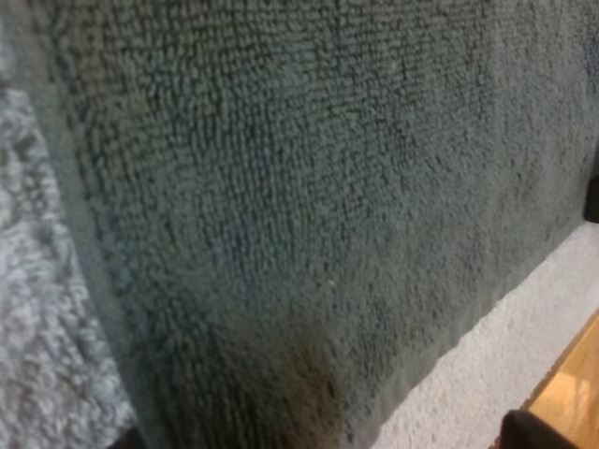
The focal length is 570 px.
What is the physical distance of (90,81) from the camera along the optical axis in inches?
2.72

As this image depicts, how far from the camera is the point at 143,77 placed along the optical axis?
7.5cm

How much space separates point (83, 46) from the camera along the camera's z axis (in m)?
0.07

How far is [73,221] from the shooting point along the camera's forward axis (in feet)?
0.24

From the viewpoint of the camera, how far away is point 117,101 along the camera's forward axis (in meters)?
0.07

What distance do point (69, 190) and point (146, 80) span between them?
1.7cm

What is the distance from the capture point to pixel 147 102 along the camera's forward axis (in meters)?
0.07

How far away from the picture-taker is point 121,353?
79 millimetres

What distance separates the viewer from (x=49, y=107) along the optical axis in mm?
67

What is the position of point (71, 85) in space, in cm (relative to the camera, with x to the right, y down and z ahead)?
(-2.8, -1.8, 6.8)

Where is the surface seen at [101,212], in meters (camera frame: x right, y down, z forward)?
(-0.027, -0.003, 0.073)

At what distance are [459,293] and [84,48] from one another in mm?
138

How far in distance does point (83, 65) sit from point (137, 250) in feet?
0.08

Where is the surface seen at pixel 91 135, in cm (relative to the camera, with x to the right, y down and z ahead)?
(-2.7, -1.2, 7.0)

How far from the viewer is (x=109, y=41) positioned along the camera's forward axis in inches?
2.76
